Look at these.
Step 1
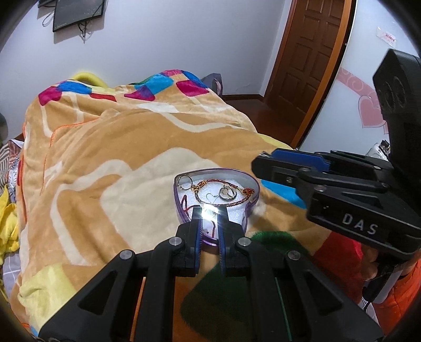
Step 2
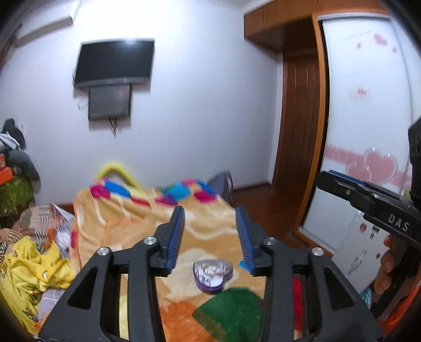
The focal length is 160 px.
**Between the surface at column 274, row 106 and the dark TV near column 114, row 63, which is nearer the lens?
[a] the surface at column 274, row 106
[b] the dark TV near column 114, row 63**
[b]

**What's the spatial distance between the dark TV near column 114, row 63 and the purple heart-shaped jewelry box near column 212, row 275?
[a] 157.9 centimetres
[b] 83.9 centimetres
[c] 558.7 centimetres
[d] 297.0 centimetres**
[a]

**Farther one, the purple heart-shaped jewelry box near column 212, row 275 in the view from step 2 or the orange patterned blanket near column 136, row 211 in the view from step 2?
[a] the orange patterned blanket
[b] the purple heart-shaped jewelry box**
[a]

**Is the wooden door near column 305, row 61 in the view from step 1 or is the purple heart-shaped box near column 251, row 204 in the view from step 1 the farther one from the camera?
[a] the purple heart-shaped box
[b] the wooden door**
[b]

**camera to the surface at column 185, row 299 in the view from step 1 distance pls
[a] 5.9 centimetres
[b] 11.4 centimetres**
[b]

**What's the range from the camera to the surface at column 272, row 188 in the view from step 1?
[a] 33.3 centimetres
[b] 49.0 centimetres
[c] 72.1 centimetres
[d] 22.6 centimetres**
[d]

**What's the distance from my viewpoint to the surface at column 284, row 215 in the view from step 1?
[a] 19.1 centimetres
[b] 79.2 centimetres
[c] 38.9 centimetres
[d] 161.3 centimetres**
[a]

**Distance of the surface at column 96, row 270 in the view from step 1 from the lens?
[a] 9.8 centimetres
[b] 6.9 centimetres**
[a]

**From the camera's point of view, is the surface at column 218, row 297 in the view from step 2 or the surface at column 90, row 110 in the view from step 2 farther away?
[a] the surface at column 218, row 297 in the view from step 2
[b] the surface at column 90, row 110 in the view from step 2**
[b]

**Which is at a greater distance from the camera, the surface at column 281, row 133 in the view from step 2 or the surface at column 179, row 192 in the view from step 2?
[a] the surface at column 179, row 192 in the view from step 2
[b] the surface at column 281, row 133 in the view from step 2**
[b]

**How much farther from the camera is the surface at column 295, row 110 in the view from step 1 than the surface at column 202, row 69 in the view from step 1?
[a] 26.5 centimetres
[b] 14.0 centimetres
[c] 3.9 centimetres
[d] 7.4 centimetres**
[a]

